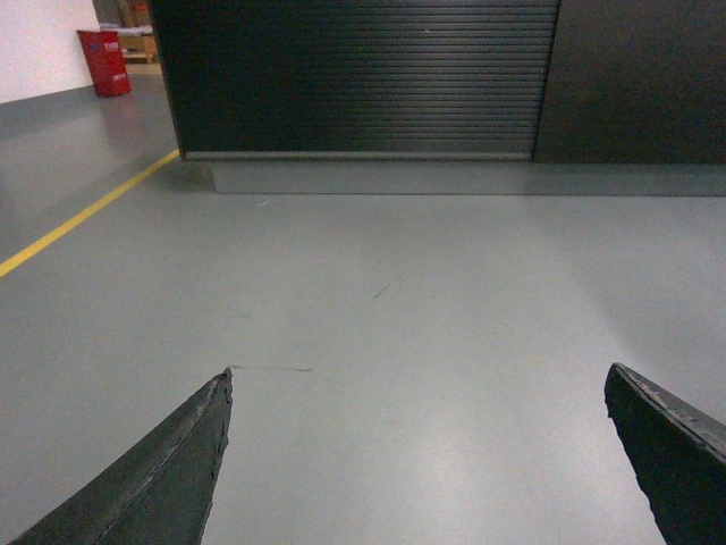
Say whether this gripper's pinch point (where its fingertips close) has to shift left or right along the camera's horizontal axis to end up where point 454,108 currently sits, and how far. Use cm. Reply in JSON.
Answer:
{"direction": "right", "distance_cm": 27.5}

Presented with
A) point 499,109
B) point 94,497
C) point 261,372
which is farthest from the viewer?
point 499,109

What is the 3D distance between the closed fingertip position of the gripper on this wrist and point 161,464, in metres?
0.052

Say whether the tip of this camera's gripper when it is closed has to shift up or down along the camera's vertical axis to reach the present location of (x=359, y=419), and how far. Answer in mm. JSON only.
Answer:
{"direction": "down", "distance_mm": 231}

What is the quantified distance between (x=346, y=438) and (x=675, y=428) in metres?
0.774

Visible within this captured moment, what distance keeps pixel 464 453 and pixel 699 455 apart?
2.491 feet

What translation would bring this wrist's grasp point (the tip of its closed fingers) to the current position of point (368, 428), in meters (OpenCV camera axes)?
(-0.016, 0.242, 0.722)

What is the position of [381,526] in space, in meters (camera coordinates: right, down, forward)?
(0.014, 0.361, 0.670)

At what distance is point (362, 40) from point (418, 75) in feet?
0.700

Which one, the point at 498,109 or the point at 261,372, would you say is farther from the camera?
the point at 498,109

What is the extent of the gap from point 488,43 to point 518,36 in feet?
0.323

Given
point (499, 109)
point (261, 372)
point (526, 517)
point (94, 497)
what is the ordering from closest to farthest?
point (94, 497) < point (526, 517) < point (261, 372) < point (499, 109)

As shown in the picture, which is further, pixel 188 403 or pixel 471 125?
pixel 471 125

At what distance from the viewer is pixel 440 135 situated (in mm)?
1619

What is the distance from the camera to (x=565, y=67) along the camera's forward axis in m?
1.498

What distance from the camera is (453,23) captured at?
4.764 ft

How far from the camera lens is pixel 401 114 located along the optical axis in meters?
1.590

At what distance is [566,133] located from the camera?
160.0cm

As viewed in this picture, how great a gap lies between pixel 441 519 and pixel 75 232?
1.499 meters

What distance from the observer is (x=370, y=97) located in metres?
1.566

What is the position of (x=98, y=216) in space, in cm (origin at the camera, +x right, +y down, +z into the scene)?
(-100.1, -24.0, 165.6)

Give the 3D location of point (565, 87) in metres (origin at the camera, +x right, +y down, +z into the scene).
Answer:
(0.650, -0.654, 1.529)

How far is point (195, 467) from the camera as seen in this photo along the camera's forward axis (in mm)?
84

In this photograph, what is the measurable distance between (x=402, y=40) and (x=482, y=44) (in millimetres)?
263

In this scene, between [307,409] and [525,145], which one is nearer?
[307,409]

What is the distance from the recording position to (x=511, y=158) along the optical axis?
1.650 meters

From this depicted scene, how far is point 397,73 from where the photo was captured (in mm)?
1527
